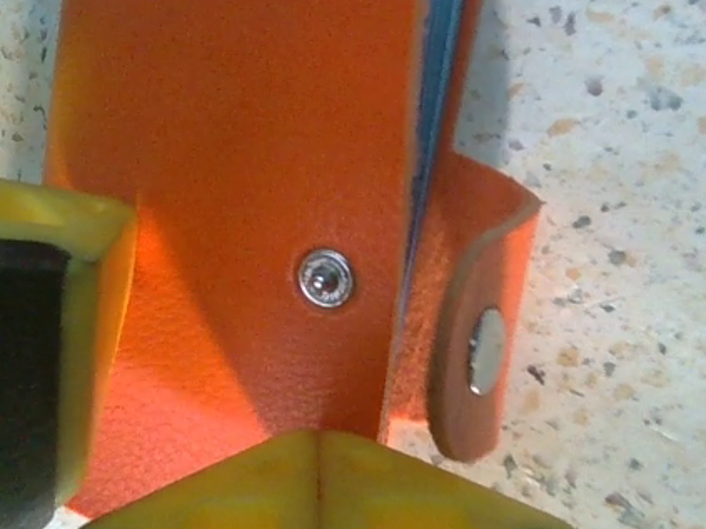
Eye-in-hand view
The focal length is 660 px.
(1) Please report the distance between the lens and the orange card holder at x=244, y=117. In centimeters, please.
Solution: Roughly 8.8 cm
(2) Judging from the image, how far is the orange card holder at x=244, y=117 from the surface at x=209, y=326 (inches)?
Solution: Roughly 1.2 in
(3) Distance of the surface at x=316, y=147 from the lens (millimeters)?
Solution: Roughly 85 mm
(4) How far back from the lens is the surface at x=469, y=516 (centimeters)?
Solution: Roughly 7.0 cm
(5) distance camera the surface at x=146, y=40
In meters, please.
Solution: Roughly 0.094 m
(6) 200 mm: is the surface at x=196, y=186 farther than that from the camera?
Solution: Nope
